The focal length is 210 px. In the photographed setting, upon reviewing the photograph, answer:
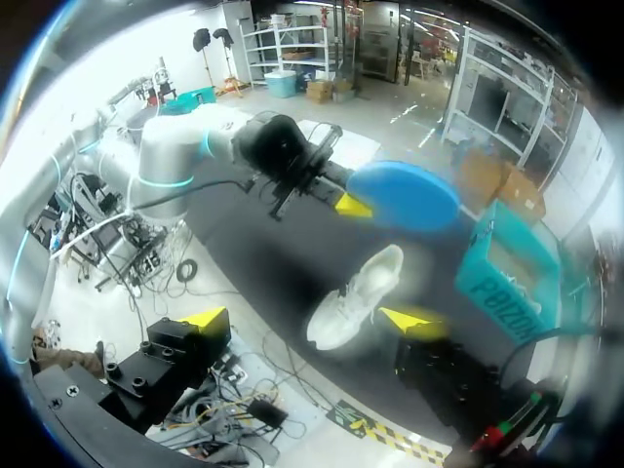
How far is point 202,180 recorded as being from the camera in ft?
2.586

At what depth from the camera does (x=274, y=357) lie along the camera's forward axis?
1013 mm

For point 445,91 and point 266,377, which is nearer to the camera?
point 266,377

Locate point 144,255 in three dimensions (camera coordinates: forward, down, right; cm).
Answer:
(145.0, 18.9, -146.1)

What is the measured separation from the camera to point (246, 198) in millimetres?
700

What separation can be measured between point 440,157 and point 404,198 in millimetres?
2627

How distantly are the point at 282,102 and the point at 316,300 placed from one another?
3.564 meters

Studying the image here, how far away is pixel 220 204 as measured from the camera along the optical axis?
2.285 feet

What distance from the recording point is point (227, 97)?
3.686 metres

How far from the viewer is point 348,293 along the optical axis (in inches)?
15.70

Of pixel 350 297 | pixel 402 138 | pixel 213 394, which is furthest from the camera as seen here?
pixel 402 138

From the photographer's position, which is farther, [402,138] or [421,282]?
[402,138]

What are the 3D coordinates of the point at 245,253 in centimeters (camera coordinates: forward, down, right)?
(57.8, 5.2, -17.5)

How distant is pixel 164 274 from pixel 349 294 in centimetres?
161.1

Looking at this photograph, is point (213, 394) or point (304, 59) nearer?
point (213, 394)

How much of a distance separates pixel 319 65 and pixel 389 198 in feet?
12.739

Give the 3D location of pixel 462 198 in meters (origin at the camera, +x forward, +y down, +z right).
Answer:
(1.582, -0.364, 1.557)

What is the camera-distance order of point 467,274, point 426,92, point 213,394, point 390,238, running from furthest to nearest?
point 426,92, point 213,394, point 390,238, point 467,274

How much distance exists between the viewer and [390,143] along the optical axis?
2167mm

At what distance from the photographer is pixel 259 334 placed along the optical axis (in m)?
1.095

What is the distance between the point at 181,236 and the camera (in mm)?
1586

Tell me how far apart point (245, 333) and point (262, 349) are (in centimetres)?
14.6

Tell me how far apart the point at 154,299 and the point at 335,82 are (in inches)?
149.09
